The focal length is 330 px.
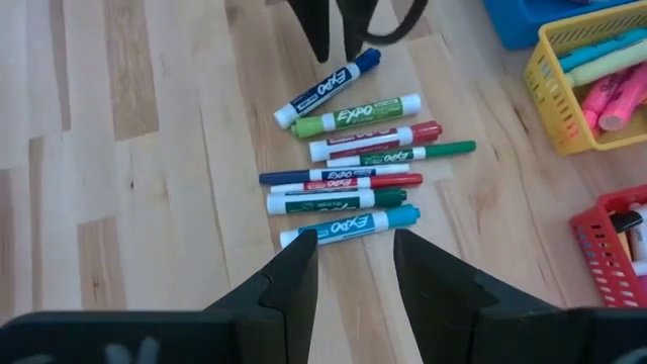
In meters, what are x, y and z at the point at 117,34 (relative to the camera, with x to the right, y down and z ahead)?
(-0.227, -0.163, 0.356)

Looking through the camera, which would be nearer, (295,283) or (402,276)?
(295,283)

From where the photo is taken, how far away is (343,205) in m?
0.285

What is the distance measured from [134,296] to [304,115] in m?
0.225

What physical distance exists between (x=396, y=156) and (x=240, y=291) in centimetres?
25.0

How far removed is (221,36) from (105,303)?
28.3 centimetres

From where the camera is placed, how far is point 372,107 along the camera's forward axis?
0.303 meters

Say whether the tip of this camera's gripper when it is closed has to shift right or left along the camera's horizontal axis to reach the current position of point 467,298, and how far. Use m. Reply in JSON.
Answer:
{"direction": "right", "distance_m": 0.016}

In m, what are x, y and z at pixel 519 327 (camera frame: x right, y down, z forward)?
(0.028, 0.021, 0.047)

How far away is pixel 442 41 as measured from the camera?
1.099 ft

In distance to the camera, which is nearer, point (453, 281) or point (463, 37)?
point (453, 281)

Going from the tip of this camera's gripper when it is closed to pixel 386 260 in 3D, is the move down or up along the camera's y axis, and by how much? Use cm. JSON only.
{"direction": "down", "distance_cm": 4.8}

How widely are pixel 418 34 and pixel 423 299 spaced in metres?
0.323

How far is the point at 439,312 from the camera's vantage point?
7.3 centimetres

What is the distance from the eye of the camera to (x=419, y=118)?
0.316 m

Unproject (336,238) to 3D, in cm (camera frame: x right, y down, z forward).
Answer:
(0.9, 4.6, 27.8)

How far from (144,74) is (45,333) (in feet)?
1.211

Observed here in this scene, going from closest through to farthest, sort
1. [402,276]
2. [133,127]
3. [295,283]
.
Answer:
[295,283] → [402,276] → [133,127]

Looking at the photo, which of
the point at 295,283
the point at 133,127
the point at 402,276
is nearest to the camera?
the point at 295,283

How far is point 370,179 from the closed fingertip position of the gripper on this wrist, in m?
0.188

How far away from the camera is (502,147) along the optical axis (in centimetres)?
30.6

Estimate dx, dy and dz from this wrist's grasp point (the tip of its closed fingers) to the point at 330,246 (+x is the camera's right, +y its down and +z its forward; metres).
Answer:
(-0.006, 0.037, 0.182)

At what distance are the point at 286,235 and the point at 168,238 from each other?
113 millimetres

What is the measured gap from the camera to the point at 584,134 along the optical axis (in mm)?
249

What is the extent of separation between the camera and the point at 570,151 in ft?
0.912

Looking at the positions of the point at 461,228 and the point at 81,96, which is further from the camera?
the point at 81,96

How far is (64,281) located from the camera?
0.965 feet
